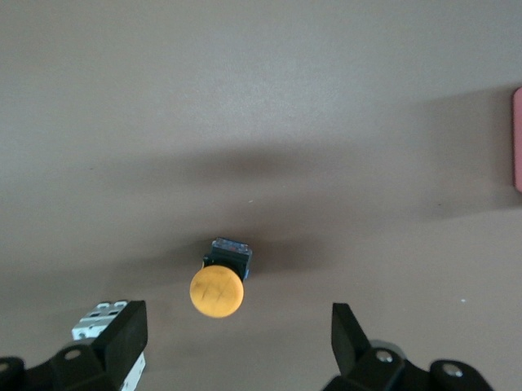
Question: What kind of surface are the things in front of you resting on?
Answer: A plain, smooth grey surface

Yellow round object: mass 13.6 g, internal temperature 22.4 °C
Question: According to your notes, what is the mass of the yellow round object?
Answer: The yellow round object has a mass of 13.6 g.

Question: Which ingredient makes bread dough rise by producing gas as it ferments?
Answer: Yeast

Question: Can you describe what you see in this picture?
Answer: A round yellow disc attached to a small dark blue piece sits on a plain grey surface, with black gripper fingers and a light blue-white part at the bottom and the edge of a pink object at the right.

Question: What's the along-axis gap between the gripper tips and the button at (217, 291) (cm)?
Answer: Approximately 5.9 cm.

